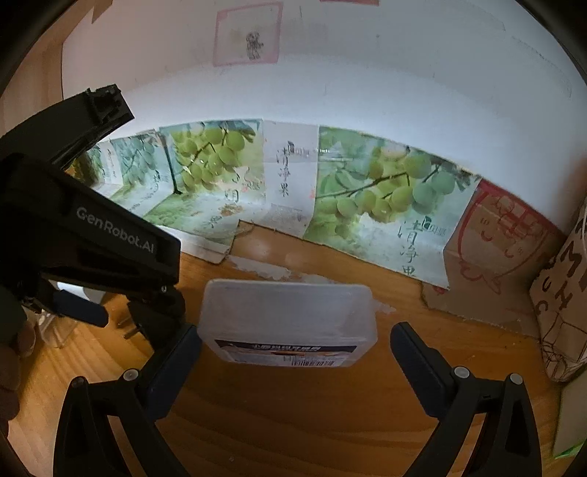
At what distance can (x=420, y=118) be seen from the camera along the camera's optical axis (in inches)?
5.58

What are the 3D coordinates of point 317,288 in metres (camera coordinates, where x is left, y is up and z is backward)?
(-0.010, -0.014, -0.112)

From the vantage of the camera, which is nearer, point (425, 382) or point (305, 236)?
point (425, 382)

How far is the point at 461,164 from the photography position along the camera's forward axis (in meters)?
0.151

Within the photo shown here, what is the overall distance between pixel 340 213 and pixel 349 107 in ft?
0.371

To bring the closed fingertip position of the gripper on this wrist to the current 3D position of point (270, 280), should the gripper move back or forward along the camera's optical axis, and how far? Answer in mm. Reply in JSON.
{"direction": "forward", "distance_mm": 60}

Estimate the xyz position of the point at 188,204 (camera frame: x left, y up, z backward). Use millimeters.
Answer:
(141, 72, -266)

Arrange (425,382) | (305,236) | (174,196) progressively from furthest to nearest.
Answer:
(174,196)
(305,236)
(425,382)

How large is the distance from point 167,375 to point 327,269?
0.156m

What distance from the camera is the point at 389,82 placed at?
0.429 ft

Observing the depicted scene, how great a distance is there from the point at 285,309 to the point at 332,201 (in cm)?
15.7

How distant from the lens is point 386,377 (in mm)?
133

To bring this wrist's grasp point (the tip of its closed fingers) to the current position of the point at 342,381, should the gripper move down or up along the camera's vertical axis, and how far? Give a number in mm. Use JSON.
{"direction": "down", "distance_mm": 43}

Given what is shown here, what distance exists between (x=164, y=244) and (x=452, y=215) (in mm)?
238

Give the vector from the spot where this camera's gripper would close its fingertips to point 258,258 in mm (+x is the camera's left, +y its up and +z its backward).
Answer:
(37, 37, -76)

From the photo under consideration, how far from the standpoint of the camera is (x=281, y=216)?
249mm

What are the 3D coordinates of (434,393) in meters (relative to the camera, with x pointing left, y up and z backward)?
(-0.052, -0.050, -0.063)

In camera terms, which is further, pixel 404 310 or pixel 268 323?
pixel 404 310

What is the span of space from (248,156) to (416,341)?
0.745 ft

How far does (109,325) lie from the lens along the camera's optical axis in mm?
142

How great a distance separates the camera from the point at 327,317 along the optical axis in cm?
10.3

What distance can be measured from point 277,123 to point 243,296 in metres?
0.169

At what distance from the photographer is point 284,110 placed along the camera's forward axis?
0.580 ft

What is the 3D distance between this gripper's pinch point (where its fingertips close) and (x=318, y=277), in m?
0.069

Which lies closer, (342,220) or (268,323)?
(268,323)

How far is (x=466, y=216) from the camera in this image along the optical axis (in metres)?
0.180

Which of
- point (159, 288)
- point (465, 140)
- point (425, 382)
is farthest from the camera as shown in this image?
point (465, 140)
